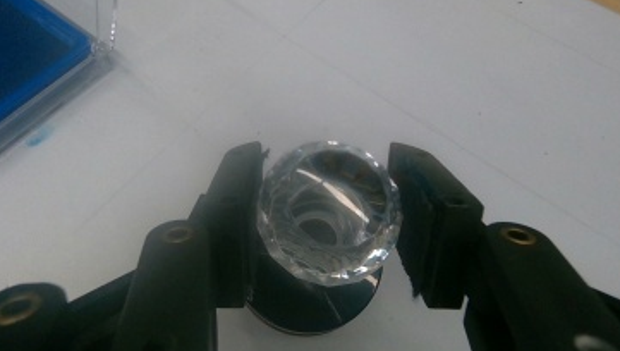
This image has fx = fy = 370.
Q: For the crystal-topped stamp at 327,210 and the spot at 576,42, whose distance to the camera is larger?
[1] the spot at 576,42
[2] the crystal-topped stamp at 327,210
A: 1
Q: What's the z-distance of the spot at 117,319 from the camera?
[1] 63mm
[2] 138mm
[3] 29mm
A: 1
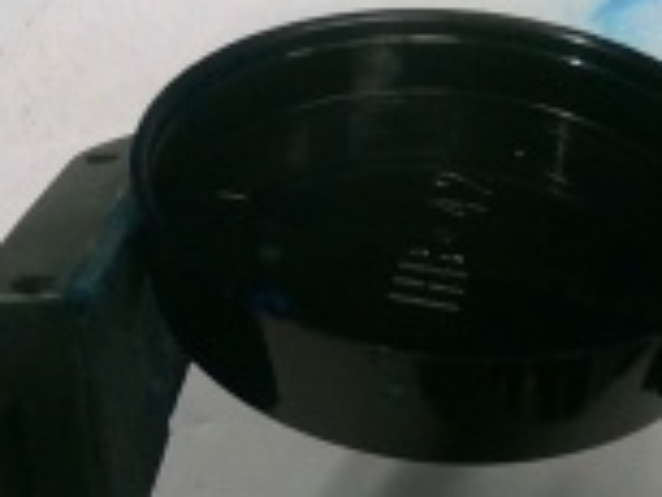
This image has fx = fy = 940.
Q: What's the z-distance of the round black cap at 452,235 from the camera?
[1] 189mm
[2] 99mm
A: 2
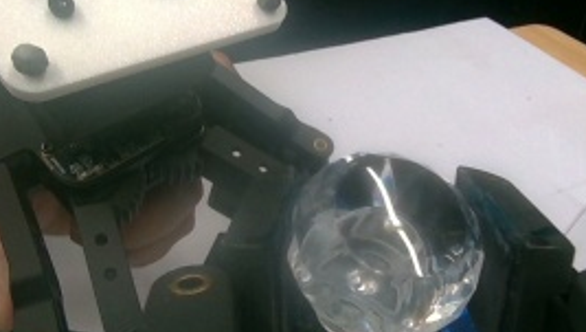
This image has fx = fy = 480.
Q: What's the z-distance of the spot at 541,319 from the camera?
[1] 45mm
[2] 72mm
[3] 116mm
A: 2
